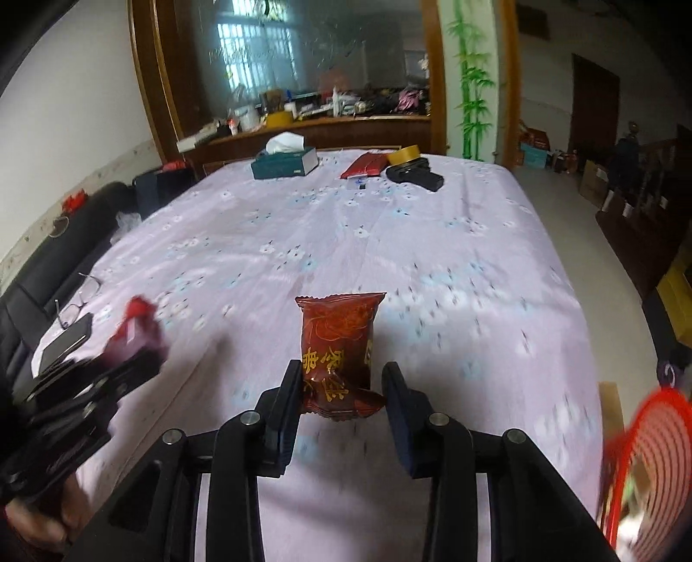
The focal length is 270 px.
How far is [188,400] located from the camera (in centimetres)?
20.2

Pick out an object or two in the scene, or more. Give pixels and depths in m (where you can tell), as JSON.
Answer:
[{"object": "red mesh basket", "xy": [649, 437]}, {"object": "dark red snack packet", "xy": [340, 346], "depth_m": 0.113}]

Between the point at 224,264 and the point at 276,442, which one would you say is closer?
the point at 276,442

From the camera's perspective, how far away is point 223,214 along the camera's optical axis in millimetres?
476

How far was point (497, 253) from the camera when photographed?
0.950ft

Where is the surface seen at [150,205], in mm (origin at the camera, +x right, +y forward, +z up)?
(-956, 1016, 468)

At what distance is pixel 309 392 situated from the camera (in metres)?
0.103

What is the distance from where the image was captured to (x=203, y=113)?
41.07 inches

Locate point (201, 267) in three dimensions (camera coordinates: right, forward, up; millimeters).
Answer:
(-206, 353, 47)

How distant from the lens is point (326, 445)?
16.8cm

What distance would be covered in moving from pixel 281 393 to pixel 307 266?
23.9cm

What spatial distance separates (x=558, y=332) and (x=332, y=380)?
9.03 inches

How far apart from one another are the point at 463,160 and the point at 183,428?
0.748 metres

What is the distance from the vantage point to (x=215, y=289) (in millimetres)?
310

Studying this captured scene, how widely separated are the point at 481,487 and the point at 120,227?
5.018 ft

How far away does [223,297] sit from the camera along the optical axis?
29.7 centimetres

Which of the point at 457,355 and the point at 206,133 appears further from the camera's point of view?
the point at 206,133

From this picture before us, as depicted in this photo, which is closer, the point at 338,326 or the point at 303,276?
the point at 338,326
